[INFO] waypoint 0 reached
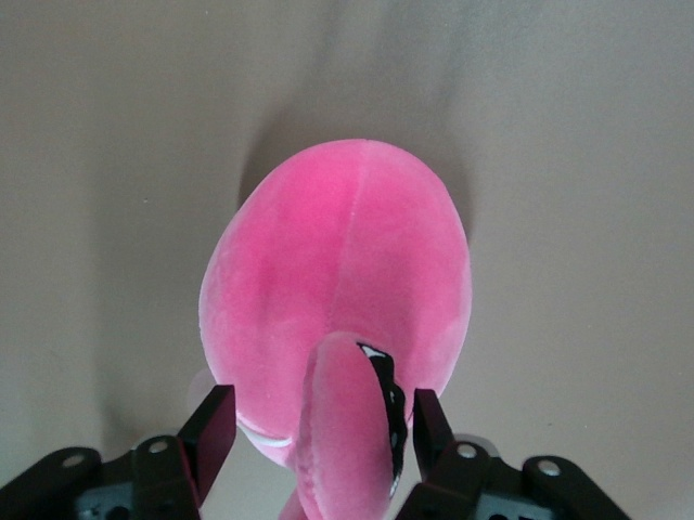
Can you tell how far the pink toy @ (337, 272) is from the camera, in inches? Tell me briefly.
Somewhere near 7 in.
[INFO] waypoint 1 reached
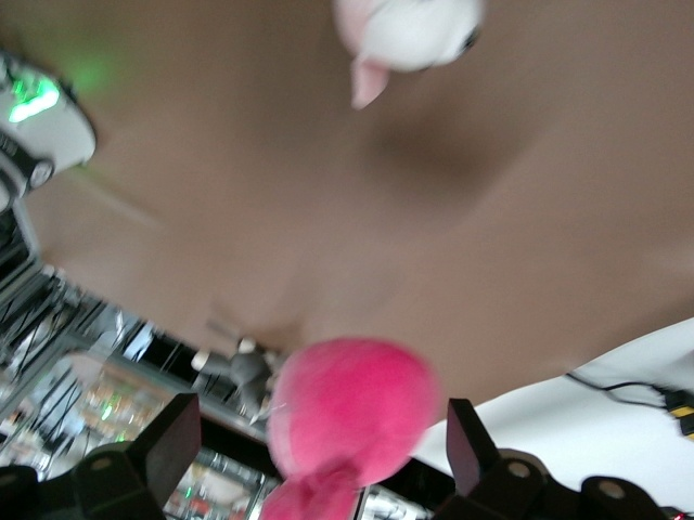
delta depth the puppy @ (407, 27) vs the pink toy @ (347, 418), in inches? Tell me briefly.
Something like 3 in.
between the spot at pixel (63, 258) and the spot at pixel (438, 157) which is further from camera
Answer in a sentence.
The spot at pixel (63, 258) sits farther back.
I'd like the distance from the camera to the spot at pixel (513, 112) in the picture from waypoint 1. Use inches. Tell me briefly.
Roughly 18 in from the viewpoint.
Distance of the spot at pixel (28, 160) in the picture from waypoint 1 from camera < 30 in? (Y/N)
Y
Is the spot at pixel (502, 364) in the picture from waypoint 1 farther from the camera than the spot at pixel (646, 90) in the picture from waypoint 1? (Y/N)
Y
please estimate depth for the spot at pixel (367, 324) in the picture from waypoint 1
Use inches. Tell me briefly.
Approximately 34 in.
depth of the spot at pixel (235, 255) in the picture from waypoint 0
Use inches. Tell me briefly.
Estimated at 7 in.
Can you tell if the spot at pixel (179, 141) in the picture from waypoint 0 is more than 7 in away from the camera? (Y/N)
Y
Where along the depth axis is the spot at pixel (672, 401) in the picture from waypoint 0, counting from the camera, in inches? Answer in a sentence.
It's 12 in away.
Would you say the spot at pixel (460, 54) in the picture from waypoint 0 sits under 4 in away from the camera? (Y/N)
N
